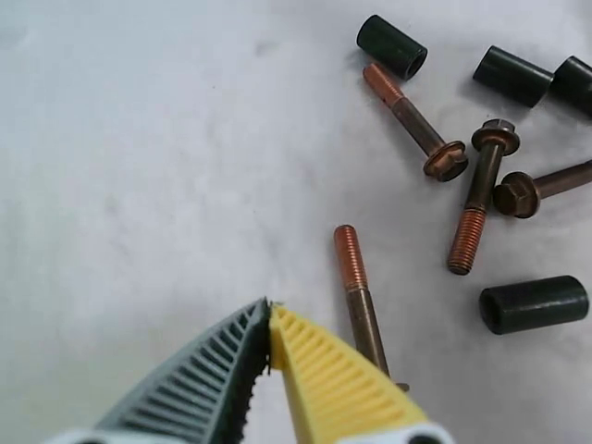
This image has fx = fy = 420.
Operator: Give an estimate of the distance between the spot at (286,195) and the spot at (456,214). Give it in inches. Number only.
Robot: 3.2
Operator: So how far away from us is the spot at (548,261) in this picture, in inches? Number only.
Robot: 7.2
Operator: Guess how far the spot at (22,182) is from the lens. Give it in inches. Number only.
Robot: 8.6
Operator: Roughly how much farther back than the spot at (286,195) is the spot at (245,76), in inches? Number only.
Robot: 1.3
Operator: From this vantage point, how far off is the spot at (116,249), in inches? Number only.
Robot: 7.9
